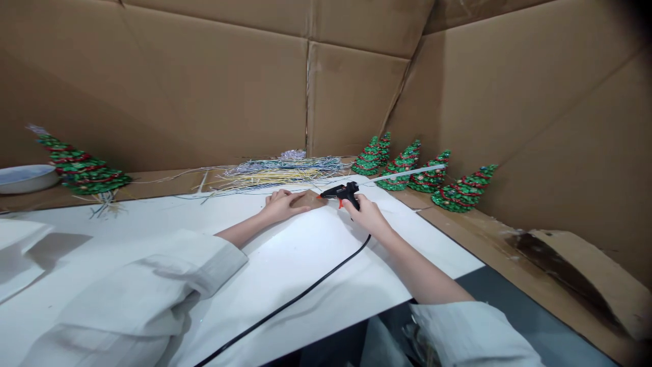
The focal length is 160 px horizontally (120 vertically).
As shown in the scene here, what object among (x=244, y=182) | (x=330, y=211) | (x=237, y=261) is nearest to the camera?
(x=237, y=261)

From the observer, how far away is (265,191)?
0.46 m

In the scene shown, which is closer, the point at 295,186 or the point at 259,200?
the point at 259,200

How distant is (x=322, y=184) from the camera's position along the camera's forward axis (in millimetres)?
509

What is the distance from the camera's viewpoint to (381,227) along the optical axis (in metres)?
0.27

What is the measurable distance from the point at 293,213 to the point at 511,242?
1.606 ft

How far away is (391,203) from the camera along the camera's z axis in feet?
1.49

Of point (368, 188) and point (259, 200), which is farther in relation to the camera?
point (368, 188)

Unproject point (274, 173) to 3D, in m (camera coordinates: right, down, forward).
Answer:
(-0.160, -0.046, 0.512)

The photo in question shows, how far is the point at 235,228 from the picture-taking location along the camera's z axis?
28.9cm

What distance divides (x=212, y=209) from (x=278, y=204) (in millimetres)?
166

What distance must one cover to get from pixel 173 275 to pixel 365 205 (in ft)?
0.98

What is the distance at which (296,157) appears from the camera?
0.66m

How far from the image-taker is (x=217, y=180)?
47.8 cm

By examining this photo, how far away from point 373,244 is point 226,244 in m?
0.27

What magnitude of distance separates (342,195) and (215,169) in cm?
45.3

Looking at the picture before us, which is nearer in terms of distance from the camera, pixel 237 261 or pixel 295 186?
pixel 237 261

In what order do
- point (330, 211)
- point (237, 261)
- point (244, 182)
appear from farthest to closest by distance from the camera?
point (244, 182), point (330, 211), point (237, 261)

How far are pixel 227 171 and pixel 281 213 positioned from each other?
1.009 feet

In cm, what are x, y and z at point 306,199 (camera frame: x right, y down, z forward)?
(-4.7, 5.4, 42.9)

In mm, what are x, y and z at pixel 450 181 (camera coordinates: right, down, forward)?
(407, -12, 516)

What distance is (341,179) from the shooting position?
548 mm

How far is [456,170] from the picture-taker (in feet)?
1.64
